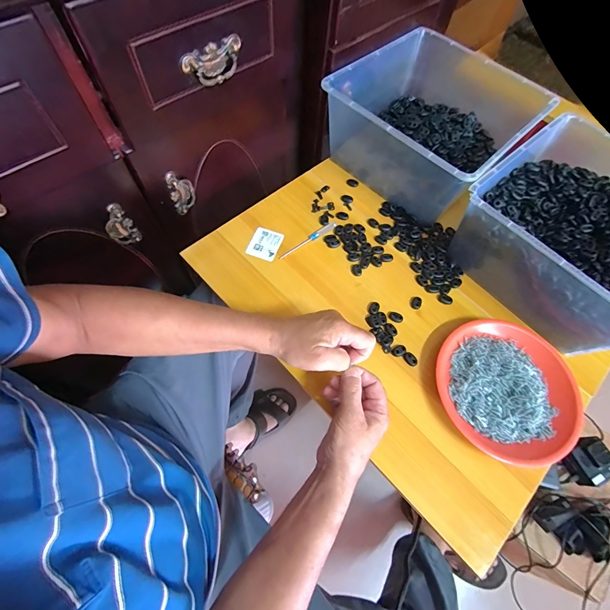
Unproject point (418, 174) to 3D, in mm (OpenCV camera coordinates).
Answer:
(217, -250, 614)

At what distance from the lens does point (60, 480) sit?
0.714ft

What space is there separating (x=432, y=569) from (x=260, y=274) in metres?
0.610

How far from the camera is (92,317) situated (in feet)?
1.112

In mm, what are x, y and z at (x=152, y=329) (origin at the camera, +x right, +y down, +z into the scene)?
(-171, 28, 360)

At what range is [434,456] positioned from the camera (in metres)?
0.430

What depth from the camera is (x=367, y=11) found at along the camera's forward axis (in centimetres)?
50.6

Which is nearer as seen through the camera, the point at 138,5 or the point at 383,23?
the point at 138,5

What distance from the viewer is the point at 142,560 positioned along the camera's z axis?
0.267 meters

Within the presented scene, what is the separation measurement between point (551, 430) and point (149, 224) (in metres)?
0.697

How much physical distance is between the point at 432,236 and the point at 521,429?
1.084 ft

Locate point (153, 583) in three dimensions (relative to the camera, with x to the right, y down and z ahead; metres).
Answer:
(-0.126, 0.232, 0.268)

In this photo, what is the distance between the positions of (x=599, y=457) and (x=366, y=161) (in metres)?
0.753

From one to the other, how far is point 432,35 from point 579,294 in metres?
0.563

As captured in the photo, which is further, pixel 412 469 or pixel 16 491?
pixel 412 469

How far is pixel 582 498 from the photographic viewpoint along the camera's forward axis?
25.58 inches

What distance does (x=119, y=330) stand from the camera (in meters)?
0.355

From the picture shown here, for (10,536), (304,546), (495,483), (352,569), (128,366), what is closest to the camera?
(10,536)

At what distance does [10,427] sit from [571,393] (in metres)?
0.601

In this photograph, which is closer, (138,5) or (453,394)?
(138,5)

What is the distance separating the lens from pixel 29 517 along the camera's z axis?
0.622ft

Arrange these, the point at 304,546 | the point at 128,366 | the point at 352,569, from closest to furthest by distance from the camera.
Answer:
the point at 304,546
the point at 128,366
the point at 352,569

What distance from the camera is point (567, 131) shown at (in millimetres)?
553
